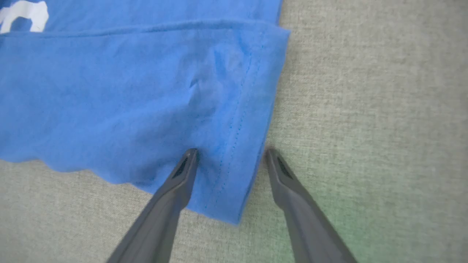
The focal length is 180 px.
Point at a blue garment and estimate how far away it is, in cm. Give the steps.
Location: (132, 93)
Edge pixels: (109, 181), (148, 22)
Span in the image = sqrt((148 - 109)^2 + (181 - 22)^2) = 164 px
Actual span: about 10.2 cm
Depth = focal length * actual span / span in the image = 180 * 10.2 / 164 = 11.2 cm
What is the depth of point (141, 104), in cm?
10.8
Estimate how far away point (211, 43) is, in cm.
10.2
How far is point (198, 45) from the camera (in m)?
0.103
